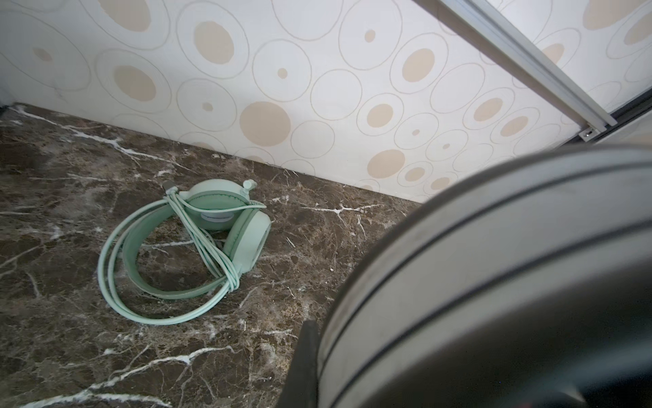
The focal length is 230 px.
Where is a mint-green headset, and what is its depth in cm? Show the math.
Location: (216, 207)
Edge pixels: (147, 205), (227, 292)
Apparent size = sqrt((227 - 147)^2 + (292 - 205)^2) = 118 px
Actual size ≈ 17.7 cm
Distance = focal length * actual size / apparent size = 230 * 17.7 / 118 = 34.5 cm
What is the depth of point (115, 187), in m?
0.38
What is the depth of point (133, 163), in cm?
41.3
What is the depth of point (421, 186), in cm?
72.9
